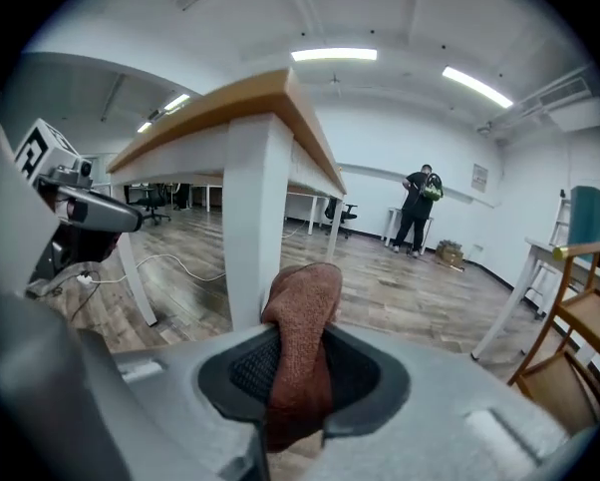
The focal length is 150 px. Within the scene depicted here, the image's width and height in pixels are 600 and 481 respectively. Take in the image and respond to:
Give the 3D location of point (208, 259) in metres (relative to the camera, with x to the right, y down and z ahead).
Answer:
(-0.868, 0.178, 1.306)

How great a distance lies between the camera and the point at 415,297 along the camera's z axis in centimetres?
107.6

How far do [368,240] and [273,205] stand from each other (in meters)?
3.13

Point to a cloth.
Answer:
[303,329]

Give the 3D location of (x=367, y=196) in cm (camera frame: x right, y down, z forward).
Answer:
(143.6, -96.5, 299.4)

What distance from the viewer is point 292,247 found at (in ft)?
6.33

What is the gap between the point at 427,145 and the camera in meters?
2.19

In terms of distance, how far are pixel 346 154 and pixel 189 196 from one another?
4.70 meters

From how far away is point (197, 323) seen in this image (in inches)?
25.25

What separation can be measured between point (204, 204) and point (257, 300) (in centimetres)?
560.2

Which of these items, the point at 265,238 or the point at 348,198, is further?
the point at 348,198

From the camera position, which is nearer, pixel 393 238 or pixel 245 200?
pixel 245 200

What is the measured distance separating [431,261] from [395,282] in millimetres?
1567

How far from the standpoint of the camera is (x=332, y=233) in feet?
4.06

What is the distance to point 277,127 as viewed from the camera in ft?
0.39

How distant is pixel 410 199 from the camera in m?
2.06

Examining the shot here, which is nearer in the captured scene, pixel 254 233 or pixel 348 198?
pixel 254 233

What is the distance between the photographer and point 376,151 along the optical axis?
2620 mm
